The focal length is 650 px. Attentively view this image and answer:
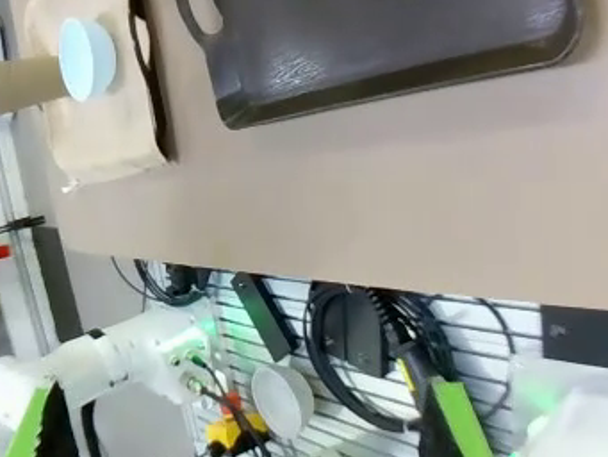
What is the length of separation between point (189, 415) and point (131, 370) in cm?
28.8

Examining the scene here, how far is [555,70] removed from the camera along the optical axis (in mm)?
394

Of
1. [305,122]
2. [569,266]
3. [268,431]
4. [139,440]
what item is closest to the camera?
[569,266]

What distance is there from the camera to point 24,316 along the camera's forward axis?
164.42 inches

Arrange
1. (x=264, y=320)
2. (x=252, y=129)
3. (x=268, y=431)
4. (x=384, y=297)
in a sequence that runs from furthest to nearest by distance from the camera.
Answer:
(x=268, y=431)
(x=264, y=320)
(x=384, y=297)
(x=252, y=129)

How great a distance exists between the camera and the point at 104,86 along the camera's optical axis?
81.3cm

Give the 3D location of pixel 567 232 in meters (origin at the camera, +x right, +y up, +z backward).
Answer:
(0.181, -0.003, -0.420)

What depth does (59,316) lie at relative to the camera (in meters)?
4.171

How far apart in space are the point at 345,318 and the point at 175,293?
0.415m

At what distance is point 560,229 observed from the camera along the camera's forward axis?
1.389 ft

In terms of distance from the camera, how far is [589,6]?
0.362m

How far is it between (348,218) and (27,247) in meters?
4.055

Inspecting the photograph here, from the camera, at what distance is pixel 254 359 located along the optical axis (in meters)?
1.054

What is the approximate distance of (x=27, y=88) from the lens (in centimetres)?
88.8

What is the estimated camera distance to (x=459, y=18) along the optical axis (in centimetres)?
43.4

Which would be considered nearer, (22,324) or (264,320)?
(264,320)

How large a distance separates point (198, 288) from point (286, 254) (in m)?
0.472

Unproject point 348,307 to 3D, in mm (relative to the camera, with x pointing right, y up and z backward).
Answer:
(57, -100, -819)

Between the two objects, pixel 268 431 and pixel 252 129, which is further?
pixel 268 431

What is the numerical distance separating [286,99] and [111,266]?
9.827 ft

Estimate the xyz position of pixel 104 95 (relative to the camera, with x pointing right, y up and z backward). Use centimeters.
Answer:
(-28.3, 19.1, -88.2)

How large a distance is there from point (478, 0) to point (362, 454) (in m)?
0.675
